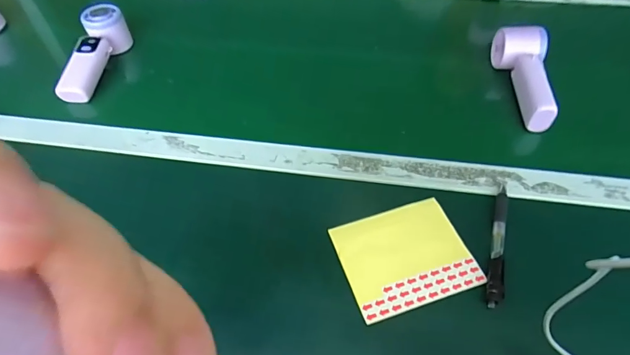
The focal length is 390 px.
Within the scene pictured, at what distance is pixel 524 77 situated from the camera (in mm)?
489

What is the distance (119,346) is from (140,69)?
0.654m

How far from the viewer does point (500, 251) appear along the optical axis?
369 millimetres

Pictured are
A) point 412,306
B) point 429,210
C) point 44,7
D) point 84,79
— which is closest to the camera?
point 412,306

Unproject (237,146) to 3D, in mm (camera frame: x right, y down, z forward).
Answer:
(-95, -38, 473)

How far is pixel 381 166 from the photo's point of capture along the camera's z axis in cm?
44.4

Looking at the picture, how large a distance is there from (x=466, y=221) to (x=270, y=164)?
0.222 m

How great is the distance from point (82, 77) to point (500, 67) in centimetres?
58.2

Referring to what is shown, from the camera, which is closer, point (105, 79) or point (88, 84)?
point (88, 84)

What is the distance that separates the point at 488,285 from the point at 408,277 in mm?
71

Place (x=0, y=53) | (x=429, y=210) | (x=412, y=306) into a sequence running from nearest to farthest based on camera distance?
1. (x=412, y=306)
2. (x=429, y=210)
3. (x=0, y=53)

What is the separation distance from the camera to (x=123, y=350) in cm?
6.0

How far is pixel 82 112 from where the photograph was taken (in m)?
0.550

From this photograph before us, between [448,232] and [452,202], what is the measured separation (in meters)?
0.039

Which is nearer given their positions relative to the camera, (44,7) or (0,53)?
(0,53)

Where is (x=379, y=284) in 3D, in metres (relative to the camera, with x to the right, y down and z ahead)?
(0.060, 0.099, 0.358)

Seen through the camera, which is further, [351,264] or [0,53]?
[0,53]

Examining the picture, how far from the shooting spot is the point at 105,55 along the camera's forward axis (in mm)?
550

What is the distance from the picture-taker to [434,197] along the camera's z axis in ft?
1.366

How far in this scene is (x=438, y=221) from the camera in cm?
39.6

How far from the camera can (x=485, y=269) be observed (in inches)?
14.23

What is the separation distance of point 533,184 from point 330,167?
224mm

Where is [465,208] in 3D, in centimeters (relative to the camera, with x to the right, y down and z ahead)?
(15.9, 3.2, 40.7)
